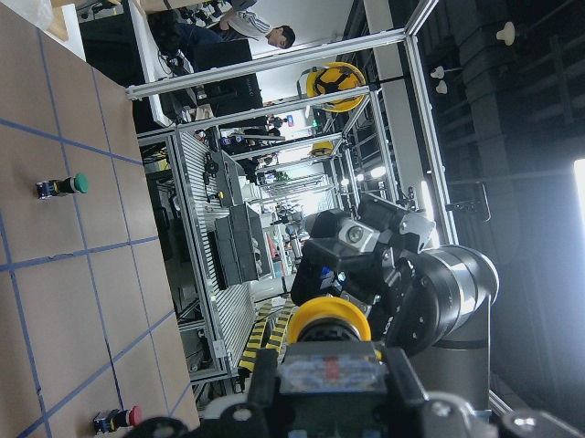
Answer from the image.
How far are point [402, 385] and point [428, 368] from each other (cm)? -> 29.7 cm
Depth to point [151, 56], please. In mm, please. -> 2110 mm
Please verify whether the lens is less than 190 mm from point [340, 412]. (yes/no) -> yes
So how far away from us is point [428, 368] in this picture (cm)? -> 38.7 cm
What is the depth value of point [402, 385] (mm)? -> 119 mm
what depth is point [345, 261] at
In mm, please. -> 254 mm
